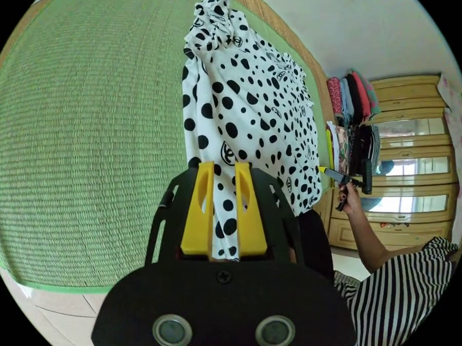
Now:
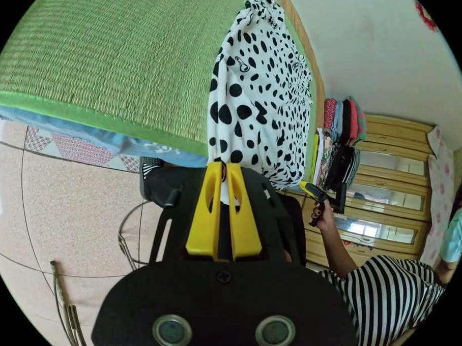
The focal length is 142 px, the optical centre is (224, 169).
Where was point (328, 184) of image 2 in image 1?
[353, 172]
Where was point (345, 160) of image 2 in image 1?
[365, 142]
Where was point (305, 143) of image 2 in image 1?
[316, 153]
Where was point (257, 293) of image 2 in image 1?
on the gripper
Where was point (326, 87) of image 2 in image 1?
[324, 67]
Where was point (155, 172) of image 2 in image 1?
hidden
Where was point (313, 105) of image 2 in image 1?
[315, 105]
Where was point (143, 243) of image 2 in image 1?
hidden
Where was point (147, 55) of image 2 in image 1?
[106, 233]
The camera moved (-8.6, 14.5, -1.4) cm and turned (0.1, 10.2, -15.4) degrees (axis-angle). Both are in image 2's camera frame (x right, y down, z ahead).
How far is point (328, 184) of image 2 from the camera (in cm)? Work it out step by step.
Match in image 1: (353, 172)
Lens distortion: too large to triangulate
Estimated depth ≈ 98.1 cm
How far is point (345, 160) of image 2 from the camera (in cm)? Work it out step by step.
Match in image 1: (365, 142)
Lens distortion: too large to triangulate
Estimated depth ≈ 93.3 cm
